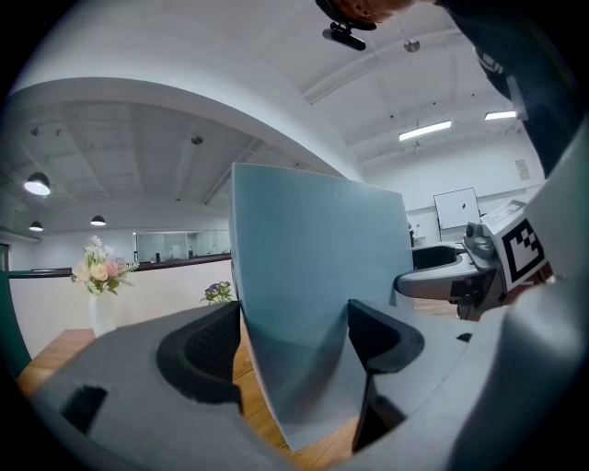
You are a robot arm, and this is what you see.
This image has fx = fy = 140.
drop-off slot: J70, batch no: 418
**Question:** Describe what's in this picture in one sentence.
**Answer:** A gripper's two dark-padded fingers are at a flat light-blue panel above a wooden surface, with another gripper bearing a black-and-white marker at the right, flowers at the left, and a white room with ceiling lights behind.

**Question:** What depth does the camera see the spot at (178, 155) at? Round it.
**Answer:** It's about 8 feet away.

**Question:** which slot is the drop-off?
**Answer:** Slot J70

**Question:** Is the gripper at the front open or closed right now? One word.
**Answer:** Open

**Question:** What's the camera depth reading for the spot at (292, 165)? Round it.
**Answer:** 13 feet from the camera.

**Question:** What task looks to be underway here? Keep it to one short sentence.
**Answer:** Grippers seem to be handling a flat light-blue panel over a wooden surface.

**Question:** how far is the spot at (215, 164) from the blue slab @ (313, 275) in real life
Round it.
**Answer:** Just about 14 feet.

